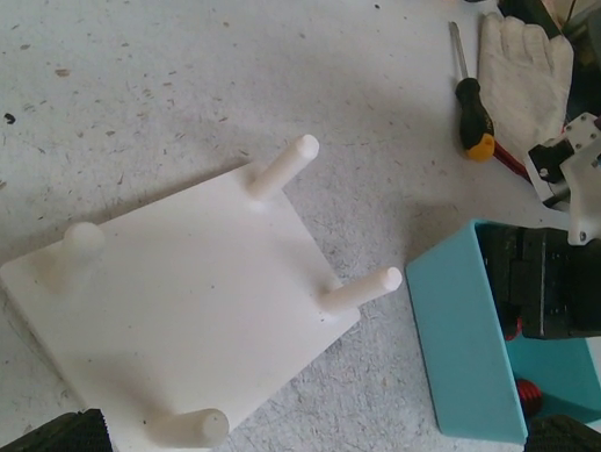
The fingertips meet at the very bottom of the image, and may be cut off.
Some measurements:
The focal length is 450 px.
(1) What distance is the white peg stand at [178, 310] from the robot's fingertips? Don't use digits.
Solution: Fifteen centimetres.
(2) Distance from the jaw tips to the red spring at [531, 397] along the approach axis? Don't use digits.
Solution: Twenty centimetres.
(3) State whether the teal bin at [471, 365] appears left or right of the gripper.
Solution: Right.
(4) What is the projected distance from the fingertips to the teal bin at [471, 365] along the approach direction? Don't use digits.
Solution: Seventeen centimetres.
